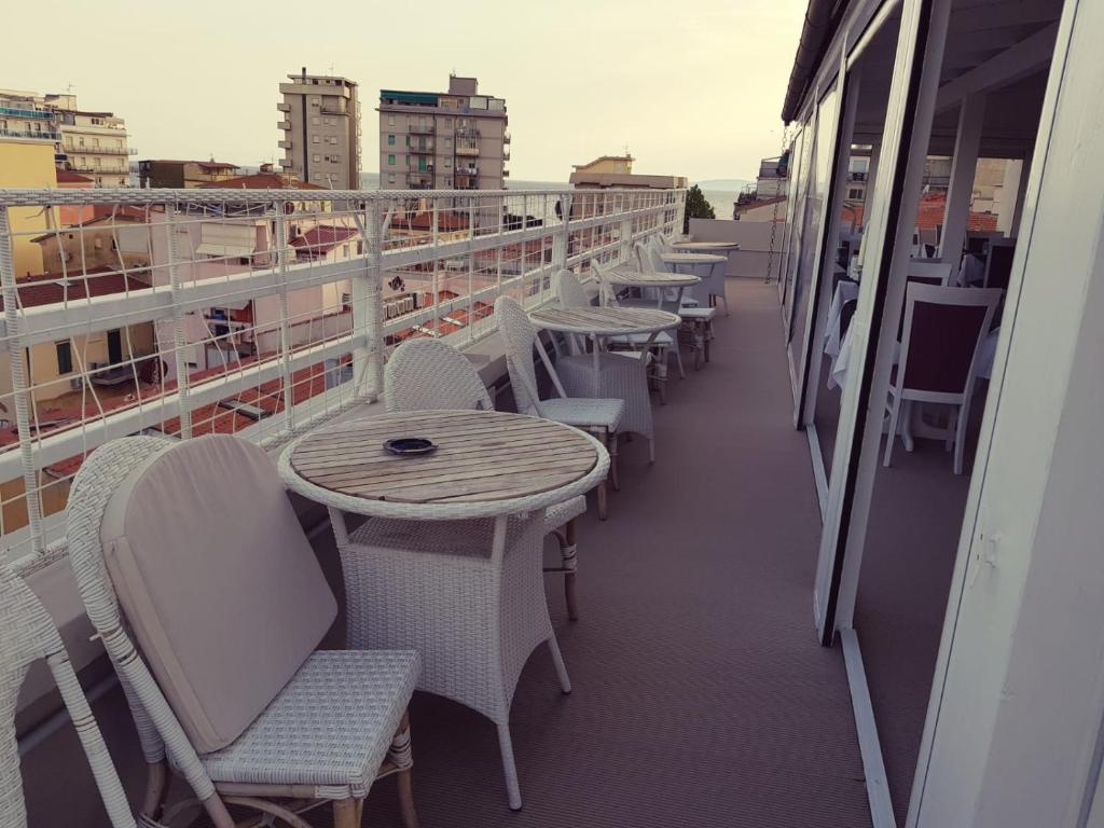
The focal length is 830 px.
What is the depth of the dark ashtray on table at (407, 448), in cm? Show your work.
Endpoints: (384, 448), (436, 446)
Real size ≈ 13.3 cm
Size in pixels = √((436 - 384)² + (448 - 446)²) = 52 px
Depth = focal length × real size / size in pixels = 830 × 13.3 / 52 = 212.3 cm
